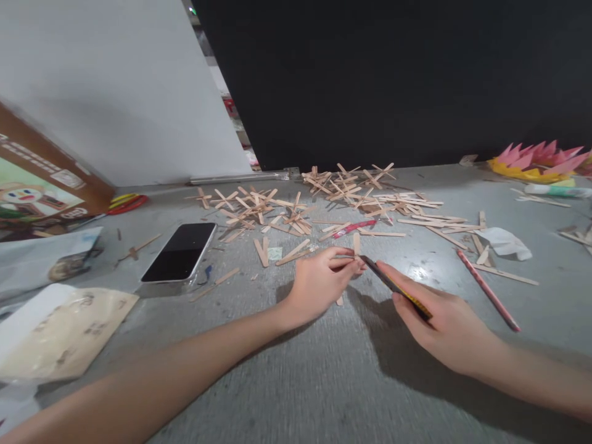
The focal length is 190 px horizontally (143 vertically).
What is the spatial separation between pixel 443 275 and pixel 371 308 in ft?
0.49

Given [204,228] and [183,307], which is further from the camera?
[204,228]

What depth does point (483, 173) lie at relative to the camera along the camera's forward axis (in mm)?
520

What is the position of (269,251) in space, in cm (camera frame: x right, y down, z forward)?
(-5.1, 7.8, 39.9)

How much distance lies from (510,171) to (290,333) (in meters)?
0.76

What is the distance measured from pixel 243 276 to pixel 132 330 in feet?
0.58

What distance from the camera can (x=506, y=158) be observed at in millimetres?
484

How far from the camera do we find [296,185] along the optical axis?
0.59 meters

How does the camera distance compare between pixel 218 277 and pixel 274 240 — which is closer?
pixel 218 277

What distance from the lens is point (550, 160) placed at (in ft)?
1.57

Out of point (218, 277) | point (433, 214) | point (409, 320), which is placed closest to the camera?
point (409, 320)

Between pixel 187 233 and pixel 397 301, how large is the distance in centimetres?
40.3

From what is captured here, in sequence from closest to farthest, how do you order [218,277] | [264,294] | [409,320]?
[409,320], [264,294], [218,277]

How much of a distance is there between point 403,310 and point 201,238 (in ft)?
1.22

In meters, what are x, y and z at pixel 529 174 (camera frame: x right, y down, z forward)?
(0.637, -0.174, 0.456)

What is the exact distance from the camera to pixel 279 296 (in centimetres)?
32.5

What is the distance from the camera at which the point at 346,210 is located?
0.47m

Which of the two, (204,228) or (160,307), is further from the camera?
(204,228)

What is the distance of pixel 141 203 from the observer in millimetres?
609

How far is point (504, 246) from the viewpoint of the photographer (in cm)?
31.6

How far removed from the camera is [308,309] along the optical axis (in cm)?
24.9

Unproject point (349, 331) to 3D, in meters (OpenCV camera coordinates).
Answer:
(0.076, 0.203, 0.264)

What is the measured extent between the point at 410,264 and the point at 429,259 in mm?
40
